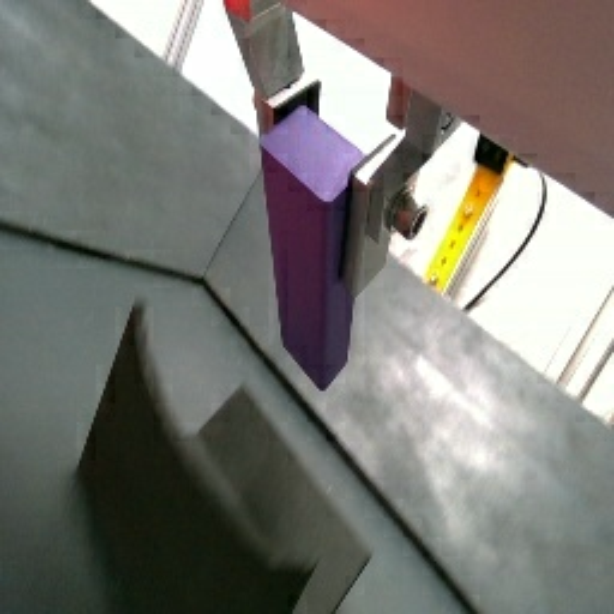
* **sensor-to-spot at (118, 502) distance:** 17.2 cm
* **camera proximity the spot at (392, 399) vs the spot at (382, 274):** the spot at (392, 399)
* **depth reading for the spot at (178, 61):** 91.3 cm
* **est. distance the spot at (284, 497) to the spot at (324, 420):** 14.8 cm
* **the spot at (591, 336) distance to camera:** 41.6 cm
* **Euclidean the spot at (118, 502)–the spot at (591, 336):** 47.9 cm
